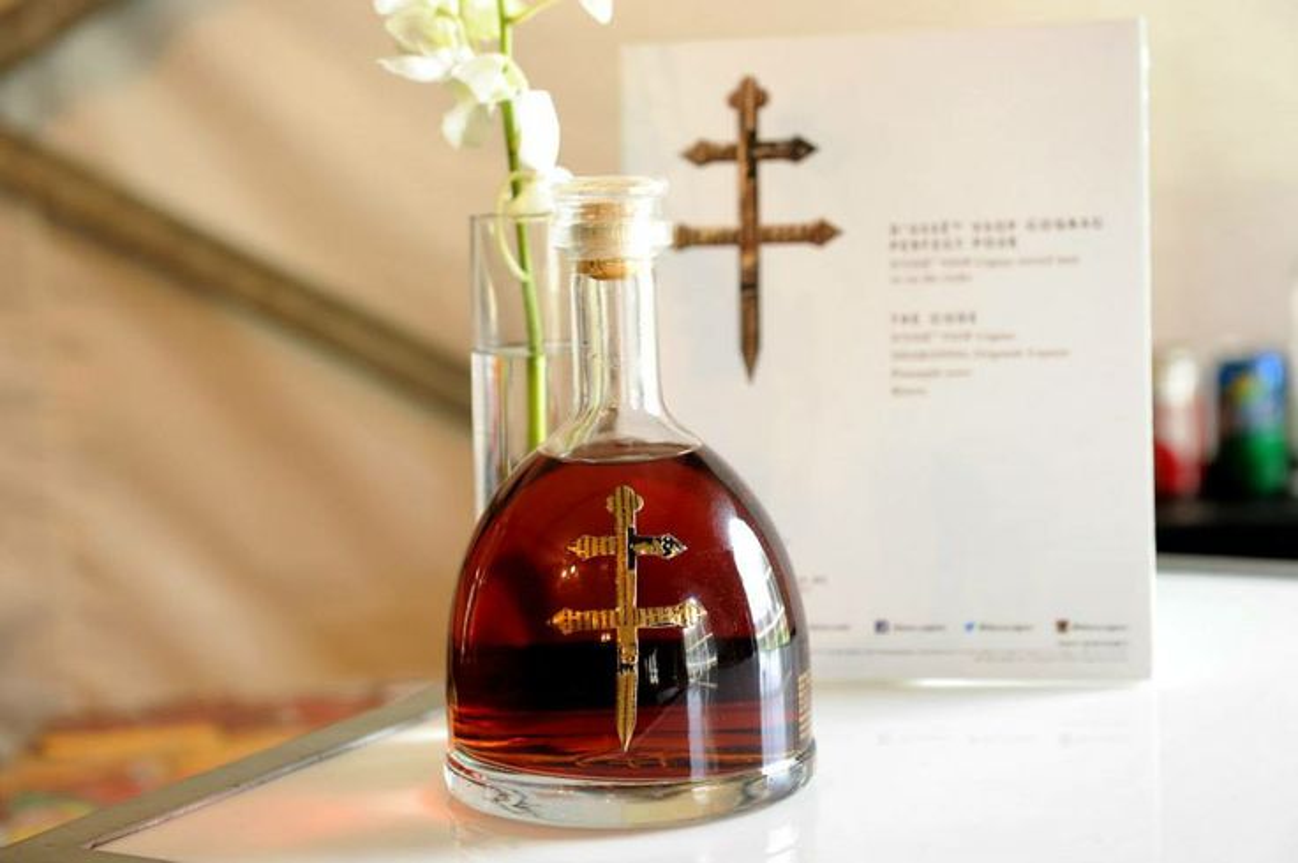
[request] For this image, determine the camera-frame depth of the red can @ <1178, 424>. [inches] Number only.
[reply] 85.5
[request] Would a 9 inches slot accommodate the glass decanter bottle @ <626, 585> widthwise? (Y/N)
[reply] Y
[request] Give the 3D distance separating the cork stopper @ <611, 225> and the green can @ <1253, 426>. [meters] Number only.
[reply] 1.359
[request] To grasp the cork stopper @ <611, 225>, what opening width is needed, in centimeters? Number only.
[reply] 4.0
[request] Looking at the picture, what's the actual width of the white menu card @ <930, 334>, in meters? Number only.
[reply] 0.201
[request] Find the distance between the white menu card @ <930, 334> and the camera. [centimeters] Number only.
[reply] 106.3
